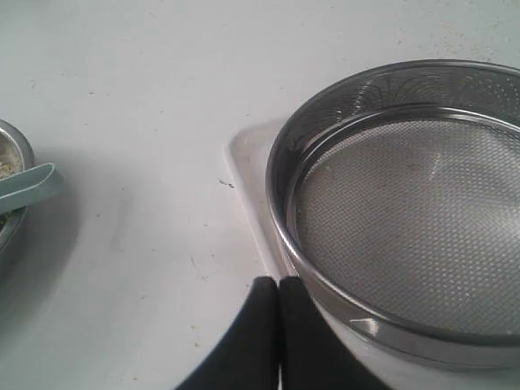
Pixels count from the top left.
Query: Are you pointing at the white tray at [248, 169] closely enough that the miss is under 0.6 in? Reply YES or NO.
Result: NO
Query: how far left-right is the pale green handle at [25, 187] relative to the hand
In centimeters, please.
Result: Estimate: 14.5 cm left.
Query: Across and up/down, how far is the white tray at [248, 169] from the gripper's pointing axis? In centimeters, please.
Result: It's 1.9 cm left and 2.8 cm down.
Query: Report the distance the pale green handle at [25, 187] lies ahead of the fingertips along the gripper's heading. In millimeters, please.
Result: The pale green handle at [25, 187]: 141 mm.
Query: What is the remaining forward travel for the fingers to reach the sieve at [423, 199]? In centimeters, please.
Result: I'd say 17.5 cm.
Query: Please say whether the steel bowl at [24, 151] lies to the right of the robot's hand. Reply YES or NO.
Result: NO
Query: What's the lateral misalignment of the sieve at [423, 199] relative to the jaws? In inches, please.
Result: That's 4.0 in right.
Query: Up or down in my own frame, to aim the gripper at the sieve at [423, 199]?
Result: It's down in the gripper's frame.
